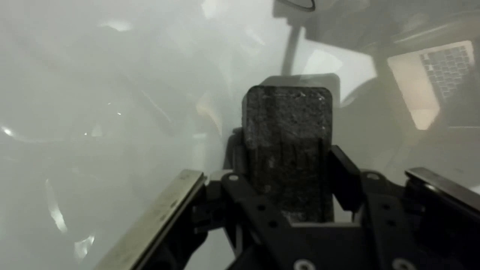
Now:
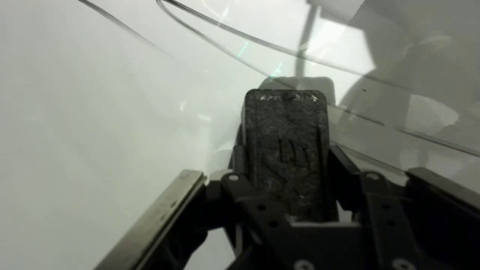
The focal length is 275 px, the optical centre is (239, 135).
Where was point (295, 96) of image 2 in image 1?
moved
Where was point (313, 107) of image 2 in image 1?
moved
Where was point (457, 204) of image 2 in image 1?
on the gripper
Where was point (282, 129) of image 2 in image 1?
moved
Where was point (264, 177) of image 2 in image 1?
moved
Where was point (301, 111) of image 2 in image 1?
moved
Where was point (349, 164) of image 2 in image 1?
on the gripper
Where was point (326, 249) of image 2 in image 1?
on the gripper
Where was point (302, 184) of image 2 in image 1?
moved
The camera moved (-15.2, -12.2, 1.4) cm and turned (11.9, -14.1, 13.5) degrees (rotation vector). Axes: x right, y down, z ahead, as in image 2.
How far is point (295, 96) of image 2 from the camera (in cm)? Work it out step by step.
Match in image 1: it moved, so can't triangulate
Depth by eye ≈ 17.0 cm
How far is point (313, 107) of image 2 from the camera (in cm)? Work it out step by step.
Match in image 1: it moved, so can't triangulate
Depth by eye ≈ 16.9 cm
